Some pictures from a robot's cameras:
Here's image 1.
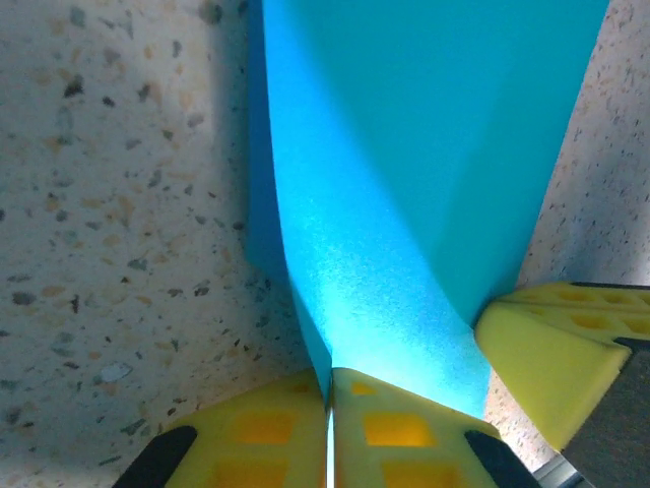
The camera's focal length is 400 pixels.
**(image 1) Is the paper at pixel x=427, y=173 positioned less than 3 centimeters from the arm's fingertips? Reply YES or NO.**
NO

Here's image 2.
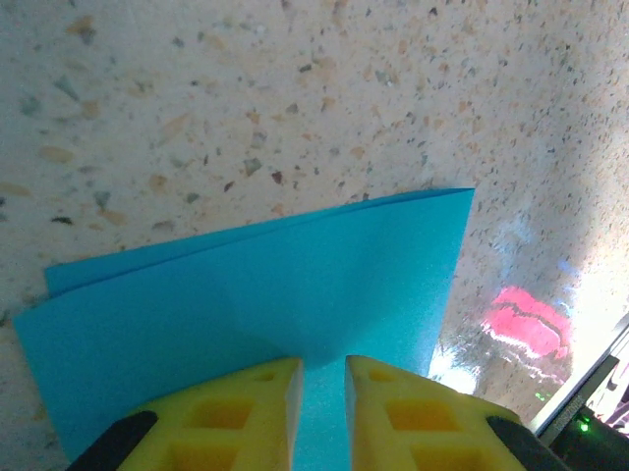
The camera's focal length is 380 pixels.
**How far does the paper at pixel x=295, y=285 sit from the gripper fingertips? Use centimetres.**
3 centimeters

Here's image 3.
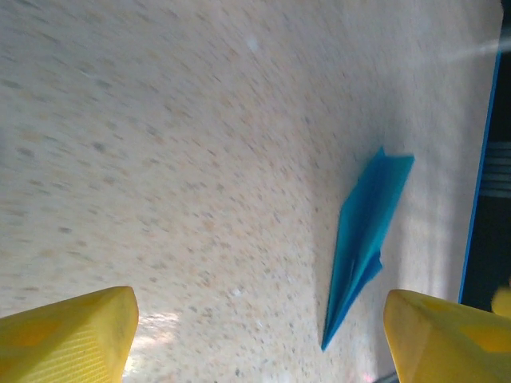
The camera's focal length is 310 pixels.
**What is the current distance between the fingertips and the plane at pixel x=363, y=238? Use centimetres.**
23 centimeters

